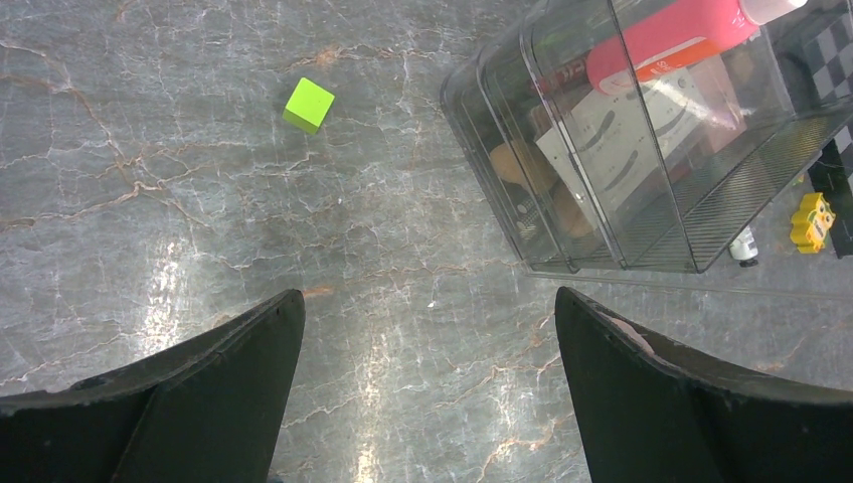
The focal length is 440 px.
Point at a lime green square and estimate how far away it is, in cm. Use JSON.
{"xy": [306, 110], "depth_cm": 28.4}
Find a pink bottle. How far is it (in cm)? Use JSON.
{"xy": [697, 27], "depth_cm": 20.9}
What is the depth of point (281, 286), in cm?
29.8
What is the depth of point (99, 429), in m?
0.057
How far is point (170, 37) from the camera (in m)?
0.273
